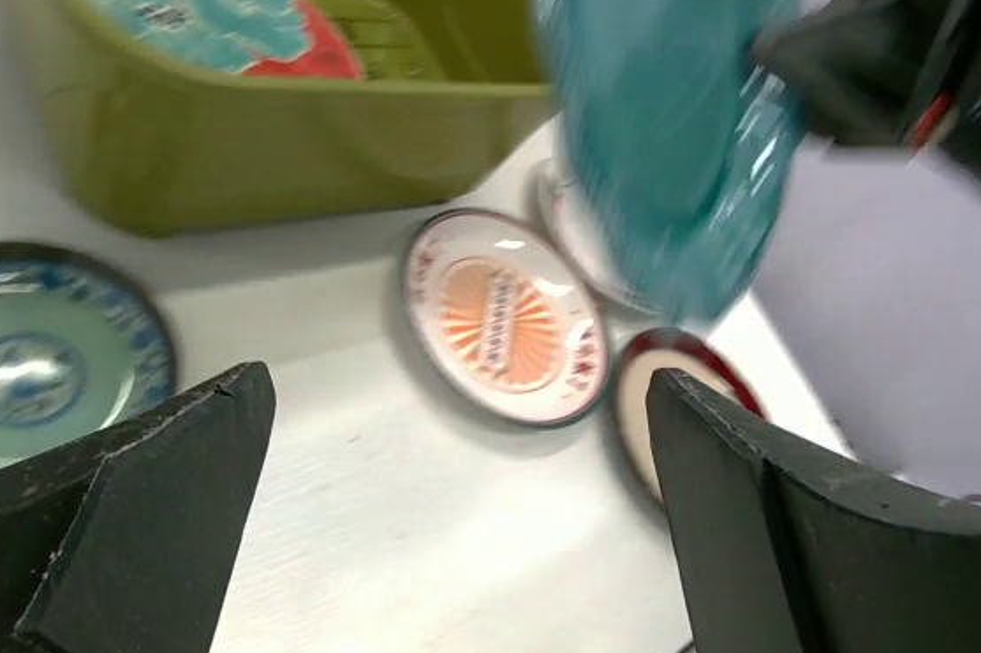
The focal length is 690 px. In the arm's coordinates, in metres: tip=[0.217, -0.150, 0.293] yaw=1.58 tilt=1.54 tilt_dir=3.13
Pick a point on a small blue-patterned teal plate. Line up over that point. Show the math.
Small blue-patterned teal plate: pixel (50, 345)
Spot straight below the gripper: (172, 629)
Error right in the image ≈ -0.101 m
Error up in the image ≈ 0.130 m
Image right, in the arm's axes = (cos(yaw), sin(yaw)) = (cos(1.58), sin(1.58)) = (-0.009, 1.000)
Image up, in the arm's axes = (-sin(yaw), cos(yaw)) = (-1.000, -0.009)
Move = error right · image right + error up · image up = -0.101 · (-0.009, 1.000) + 0.130 · (-1.000, -0.009) = (-0.129, -0.102) m
Goal = tip + move = (0.217, -0.150) + (-0.129, -0.102) = (0.088, -0.252) m
Length of the move = √((-0.129)² + (-0.102)²) = 0.164 m
Lined up before moving (within 0.02 m)? 0.164 ≥ 0.02, so no
